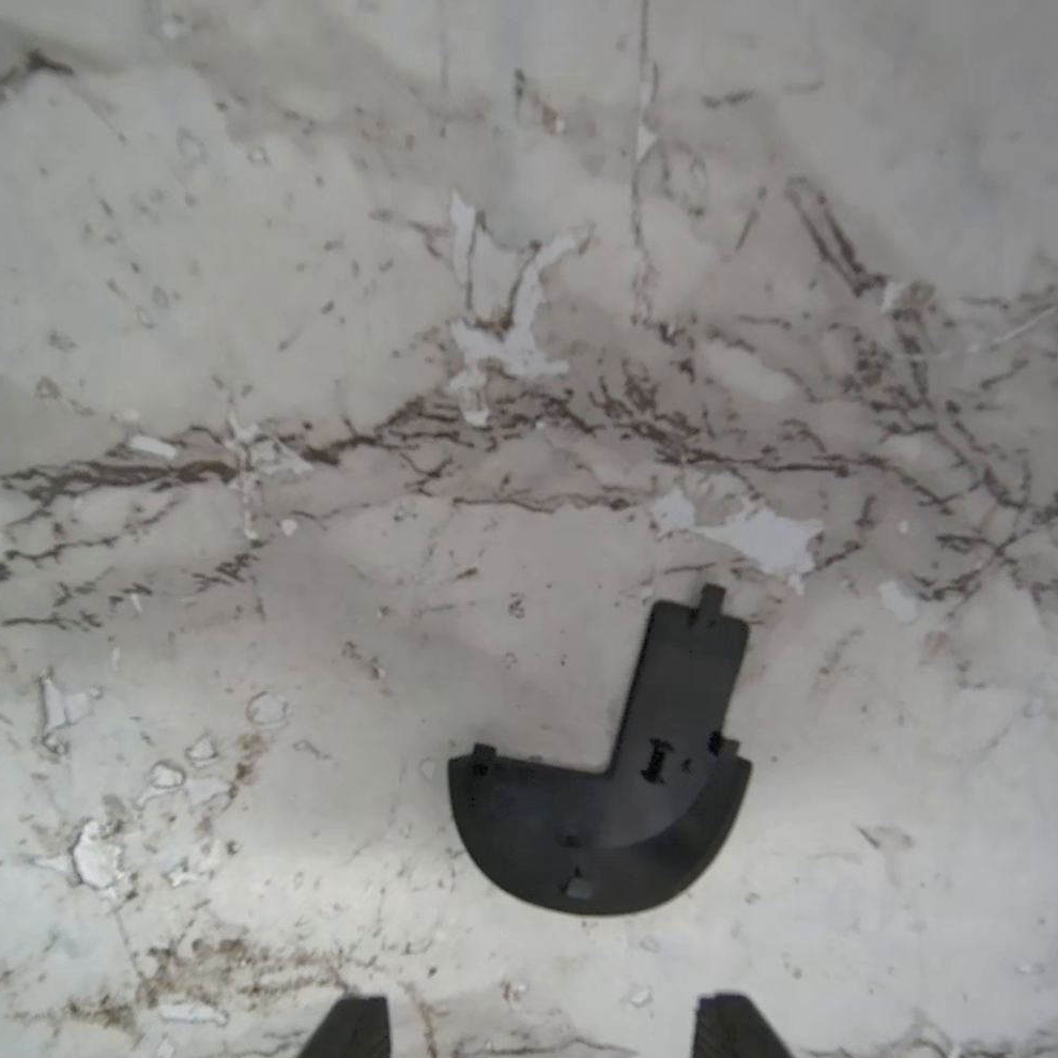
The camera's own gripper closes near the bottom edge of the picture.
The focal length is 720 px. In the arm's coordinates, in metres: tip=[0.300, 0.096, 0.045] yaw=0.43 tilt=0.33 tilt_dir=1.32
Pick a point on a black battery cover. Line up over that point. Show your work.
Black battery cover: pixel (600, 809)
Where the gripper would land: (483, 887)
Error right in the picture ~ 0.021 m
Error up in the picture ~ 0.015 m
Picture right, in the arm's axes = (cos(yaw), sin(yaw)) = (cos(0.43), sin(0.43)) = (0.909, 0.417)
Picture up, in the arm's axes = (-sin(yaw), cos(yaw)) = (-0.417, 0.909)
Move = error right * picture right + error up * picture up = 0.021 * (0.909, 0.417) + 0.015 * (-0.417, 0.909) = (0.013, 0.022) m
New position = tip + move = (0.300, 0.096) + (0.013, 0.022) = (0.313, 0.118) m
Length of the move = sqrt(0.013**2 + 0.022**2) = 0.026 m
Already lined up (within 0.02 m)? 0.026 >= 0.02, so no
